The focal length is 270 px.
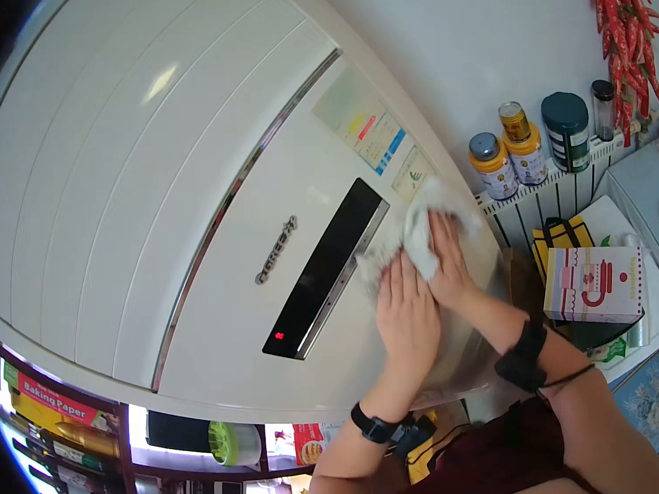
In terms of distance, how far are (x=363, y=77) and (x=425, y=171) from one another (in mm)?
146

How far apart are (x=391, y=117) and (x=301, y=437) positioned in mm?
758

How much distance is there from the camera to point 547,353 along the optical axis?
24.0 cm

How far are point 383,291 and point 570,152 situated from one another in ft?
2.016

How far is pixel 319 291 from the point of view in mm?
287

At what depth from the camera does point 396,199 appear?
31.0cm

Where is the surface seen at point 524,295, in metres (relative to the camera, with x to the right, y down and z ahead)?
(0.695, 0.178, 0.781)

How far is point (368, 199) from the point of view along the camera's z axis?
0.287 m

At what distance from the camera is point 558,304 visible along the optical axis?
37.0cm

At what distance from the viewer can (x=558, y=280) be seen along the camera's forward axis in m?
0.387

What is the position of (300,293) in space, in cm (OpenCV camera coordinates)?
(-3.0, 4.7, 27.4)

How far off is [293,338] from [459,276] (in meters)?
0.214

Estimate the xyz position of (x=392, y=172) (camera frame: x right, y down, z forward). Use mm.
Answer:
(69, -85, 293)

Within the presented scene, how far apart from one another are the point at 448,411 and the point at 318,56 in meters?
1.208

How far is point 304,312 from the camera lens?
28.5cm

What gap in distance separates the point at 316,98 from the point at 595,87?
72.2 centimetres

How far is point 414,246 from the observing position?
295 millimetres

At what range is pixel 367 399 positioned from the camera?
0.997 ft
